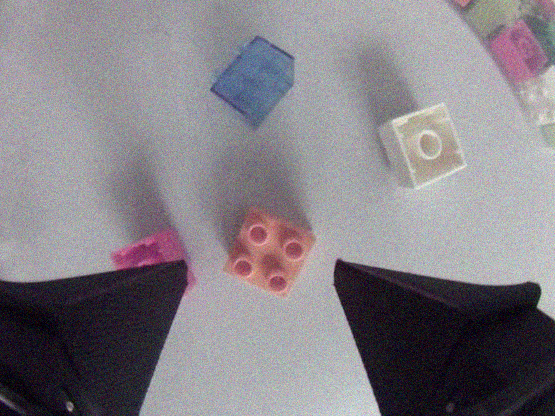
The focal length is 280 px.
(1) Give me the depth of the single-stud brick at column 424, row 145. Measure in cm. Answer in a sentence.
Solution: The single-stud brick at column 424, row 145 has a depth from the camera of 10.8 centimetres.
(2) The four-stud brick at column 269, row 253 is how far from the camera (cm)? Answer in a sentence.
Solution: Along the camera's viewing axis, the four-stud brick at column 269, row 253 is 11.5 centimetres out.
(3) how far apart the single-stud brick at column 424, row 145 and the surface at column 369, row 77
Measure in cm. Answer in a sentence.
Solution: Measured in 3D, the distance from the single-stud brick at column 424, row 145 to the surface at column 369, row 77 is 4.6 centimetres.
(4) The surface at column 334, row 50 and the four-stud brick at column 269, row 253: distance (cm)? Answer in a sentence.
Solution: The 3D distance between the surface at column 334, row 50 and the four-stud brick at column 269, row 253 comes to 10.7 centimetres.
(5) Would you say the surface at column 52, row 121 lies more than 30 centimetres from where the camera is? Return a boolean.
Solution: False
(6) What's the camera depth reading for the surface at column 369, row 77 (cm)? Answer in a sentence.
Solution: The z-distance from the camera to the surface at column 369, row 77 is 12.5 centimetres.
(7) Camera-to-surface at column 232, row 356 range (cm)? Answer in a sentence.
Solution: The picture puts the surface at column 232, row 356 at a depth of 14.1 centimetres.
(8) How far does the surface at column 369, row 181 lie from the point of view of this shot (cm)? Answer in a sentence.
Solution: The scene depth at the surface at column 369, row 181 is 13.0 centimetres.
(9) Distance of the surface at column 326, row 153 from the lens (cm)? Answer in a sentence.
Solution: Looking through the camera, the surface at column 326, row 153 is about 12.9 centimetres away.
